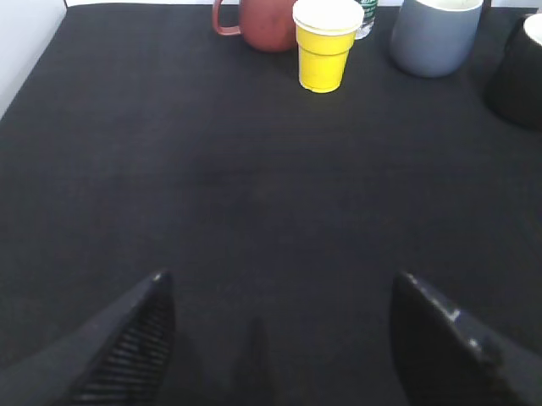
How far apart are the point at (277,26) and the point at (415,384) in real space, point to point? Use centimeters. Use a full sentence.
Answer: A straight line from the point at (277,26) to the point at (415,384) would be 45.3 cm long.
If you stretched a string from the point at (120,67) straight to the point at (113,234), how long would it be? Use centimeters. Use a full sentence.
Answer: The straight-line distance between the point at (120,67) and the point at (113,234) is 24.2 cm.
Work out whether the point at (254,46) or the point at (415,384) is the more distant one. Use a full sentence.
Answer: Comparing the point at (415,384) and the point at (254,46), the more distant object is the point at (254,46).
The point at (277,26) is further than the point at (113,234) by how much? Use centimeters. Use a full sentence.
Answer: The depth gap between the point at (113,234) and the farther point at (277,26) is 14.3 cm.
